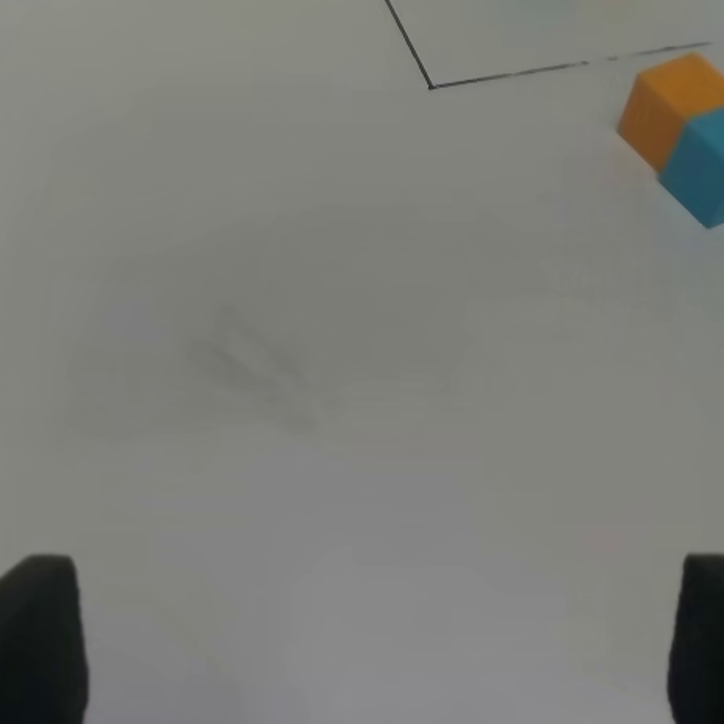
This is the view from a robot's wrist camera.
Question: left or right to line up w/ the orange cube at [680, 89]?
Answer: right

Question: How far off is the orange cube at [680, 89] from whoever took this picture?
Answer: 47.5 centimeters

